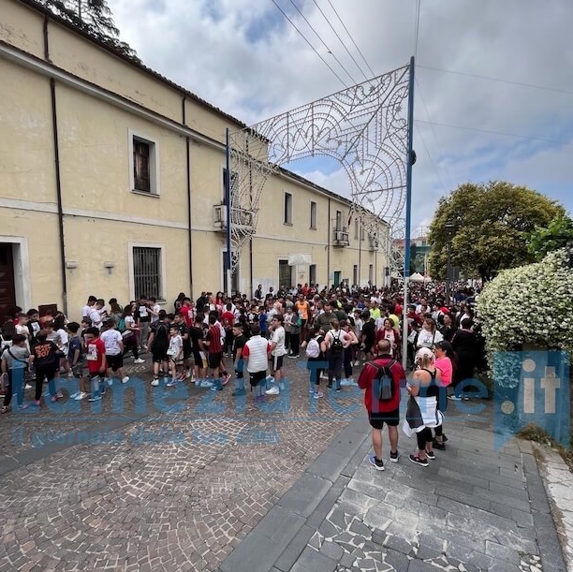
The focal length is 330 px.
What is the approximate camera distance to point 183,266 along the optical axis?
12761 millimetres

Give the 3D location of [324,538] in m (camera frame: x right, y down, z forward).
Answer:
(0.35, 2.35, 3.04)

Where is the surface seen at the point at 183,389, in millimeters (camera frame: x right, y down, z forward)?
(-2120, 2133, 6733)

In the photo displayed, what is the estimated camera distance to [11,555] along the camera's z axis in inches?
112

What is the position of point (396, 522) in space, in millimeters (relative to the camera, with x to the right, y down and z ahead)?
(1077, 2320, 3204)

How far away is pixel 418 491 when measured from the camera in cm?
365

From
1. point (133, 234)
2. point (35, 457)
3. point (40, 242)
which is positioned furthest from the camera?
point (133, 234)

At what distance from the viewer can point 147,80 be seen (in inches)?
450

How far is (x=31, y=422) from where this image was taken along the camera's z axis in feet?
17.4

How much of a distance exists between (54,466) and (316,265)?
19.8 m

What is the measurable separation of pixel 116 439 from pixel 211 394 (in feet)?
6.49

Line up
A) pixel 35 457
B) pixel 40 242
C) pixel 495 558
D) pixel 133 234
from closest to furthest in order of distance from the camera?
pixel 495 558 < pixel 35 457 < pixel 40 242 < pixel 133 234

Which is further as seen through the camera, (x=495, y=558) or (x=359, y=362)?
(x=359, y=362)

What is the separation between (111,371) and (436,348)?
20.7 feet

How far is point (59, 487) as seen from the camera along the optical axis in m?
3.73

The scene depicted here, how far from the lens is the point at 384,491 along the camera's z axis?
365 centimetres

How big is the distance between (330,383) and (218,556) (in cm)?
436

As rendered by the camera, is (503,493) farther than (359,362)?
No

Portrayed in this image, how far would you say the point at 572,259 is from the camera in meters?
4.46

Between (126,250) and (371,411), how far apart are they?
944 centimetres

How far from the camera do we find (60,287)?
898 cm

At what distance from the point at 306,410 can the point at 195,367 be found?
2786mm

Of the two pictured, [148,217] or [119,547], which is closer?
[119,547]
